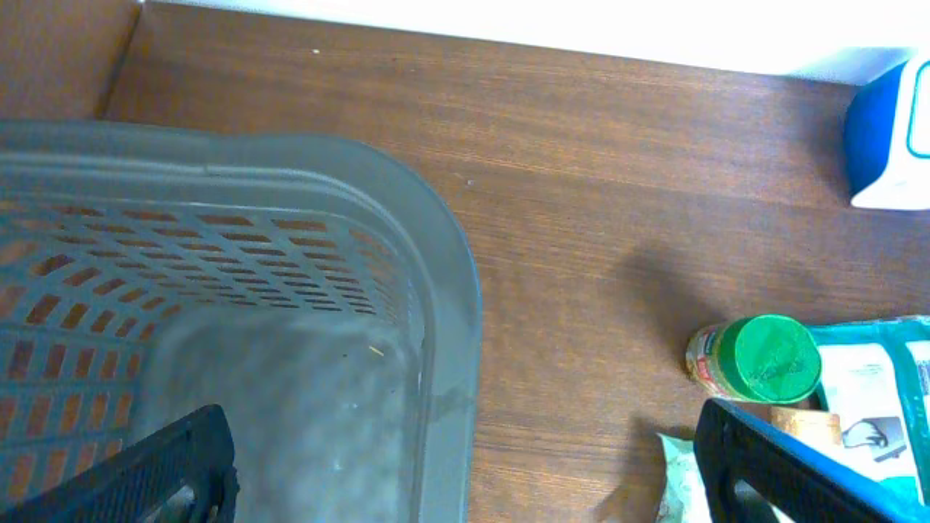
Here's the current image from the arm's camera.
Q1. Which way to the green cap from the tool tip, left or right?
A1. right

Q2. The basket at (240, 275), left of the hand or right of it?
A2. left

Q3. The green cap — how far ahead of the fingertips along the approach axis, in centimetres? Leave out the unit.
A3. 21.7

